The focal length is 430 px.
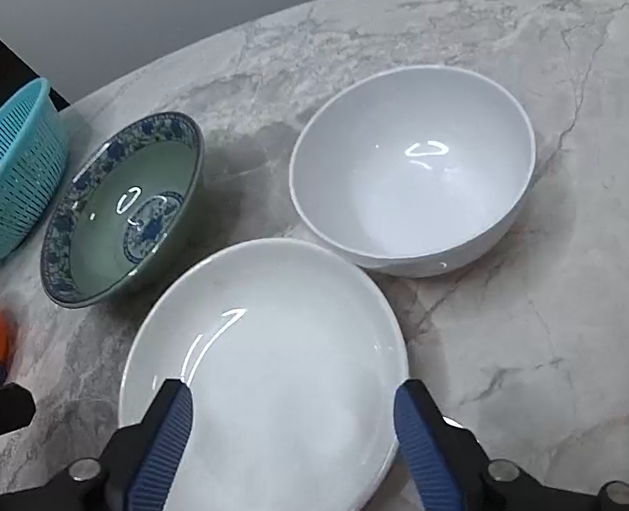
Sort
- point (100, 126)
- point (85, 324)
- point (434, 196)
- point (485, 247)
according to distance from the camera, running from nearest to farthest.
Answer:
point (485, 247) < point (434, 196) < point (85, 324) < point (100, 126)

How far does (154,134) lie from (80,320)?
15.2cm

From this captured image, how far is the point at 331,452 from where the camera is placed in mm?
177

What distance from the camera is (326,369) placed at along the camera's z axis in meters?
0.198

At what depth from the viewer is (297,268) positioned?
212mm

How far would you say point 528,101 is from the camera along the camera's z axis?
8.88 inches

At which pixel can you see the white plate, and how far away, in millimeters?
(282, 409), 197 millimeters

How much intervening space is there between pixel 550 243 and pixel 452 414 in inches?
3.65

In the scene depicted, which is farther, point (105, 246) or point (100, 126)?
point (100, 126)

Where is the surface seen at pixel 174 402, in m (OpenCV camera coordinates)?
(-0.036, 0.038, 0.100)

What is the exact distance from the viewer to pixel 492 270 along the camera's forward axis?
188mm

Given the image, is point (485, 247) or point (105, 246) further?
point (105, 246)

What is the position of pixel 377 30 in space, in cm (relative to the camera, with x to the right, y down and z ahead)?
(5.4, -18.6, 31.5)

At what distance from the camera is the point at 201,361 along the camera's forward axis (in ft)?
0.750

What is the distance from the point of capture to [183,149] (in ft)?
0.911

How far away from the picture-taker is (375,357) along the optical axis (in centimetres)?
18.9

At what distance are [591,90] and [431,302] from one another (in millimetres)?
174

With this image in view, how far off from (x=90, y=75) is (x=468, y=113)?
1129mm
